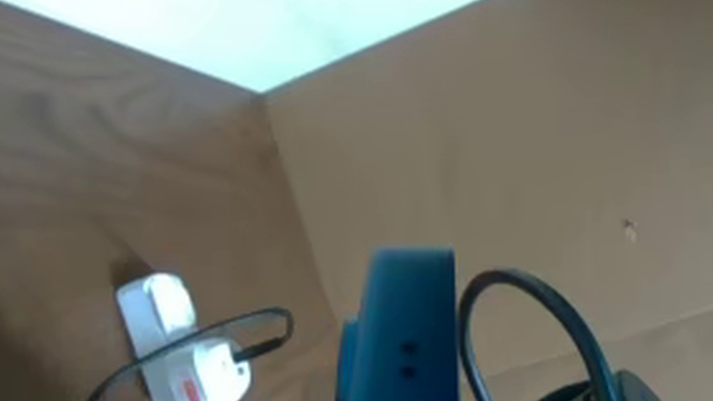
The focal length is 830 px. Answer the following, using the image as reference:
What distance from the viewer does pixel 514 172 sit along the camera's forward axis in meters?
0.927

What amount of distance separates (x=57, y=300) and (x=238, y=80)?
46.9 cm

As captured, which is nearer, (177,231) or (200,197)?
(177,231)

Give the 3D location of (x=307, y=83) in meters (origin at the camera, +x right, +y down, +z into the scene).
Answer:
(-0.056, -0.136, 1.011)

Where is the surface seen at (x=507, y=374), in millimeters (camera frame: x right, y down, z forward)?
(171, 196, 915)

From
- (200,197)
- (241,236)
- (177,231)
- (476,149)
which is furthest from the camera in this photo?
(476,149)

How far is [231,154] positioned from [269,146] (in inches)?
4.61

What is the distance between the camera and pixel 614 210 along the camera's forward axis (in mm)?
891

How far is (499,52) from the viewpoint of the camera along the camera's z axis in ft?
3.062

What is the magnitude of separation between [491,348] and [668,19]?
1.308 feet

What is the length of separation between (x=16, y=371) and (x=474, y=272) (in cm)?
56.9

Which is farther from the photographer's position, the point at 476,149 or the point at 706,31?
the point at 476,149

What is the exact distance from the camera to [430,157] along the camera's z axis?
0.959 m

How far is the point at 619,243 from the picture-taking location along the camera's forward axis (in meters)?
0.889

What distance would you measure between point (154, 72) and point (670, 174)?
20.93 inches

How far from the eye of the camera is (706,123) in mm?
861

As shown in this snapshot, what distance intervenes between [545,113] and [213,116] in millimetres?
356

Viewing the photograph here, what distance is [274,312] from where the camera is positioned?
2.767 feet

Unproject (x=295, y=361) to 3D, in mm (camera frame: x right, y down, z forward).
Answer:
(-63, 168, 854)

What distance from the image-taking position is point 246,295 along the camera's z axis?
2.640 ft

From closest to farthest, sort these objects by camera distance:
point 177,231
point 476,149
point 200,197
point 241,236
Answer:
point 177,231
point 200,197
point 241,236
point 476,149

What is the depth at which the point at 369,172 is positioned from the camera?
98.4 cm
